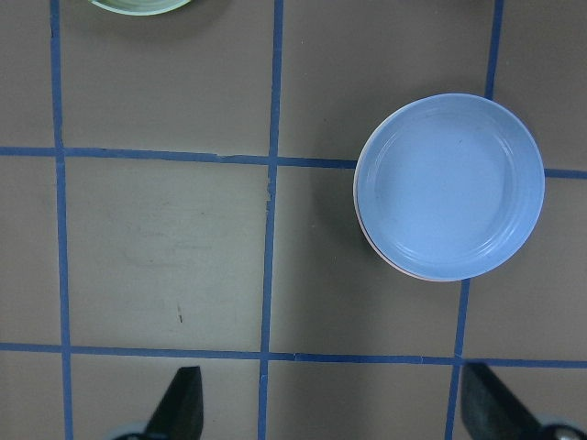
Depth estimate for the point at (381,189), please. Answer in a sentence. It's about 0.504 m away.
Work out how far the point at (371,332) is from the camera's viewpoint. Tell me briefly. Close to 0.549 m.
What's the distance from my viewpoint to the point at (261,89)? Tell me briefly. Somewhere near 0.487 m.
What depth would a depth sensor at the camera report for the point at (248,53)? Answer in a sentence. It's about 0.479 m away.
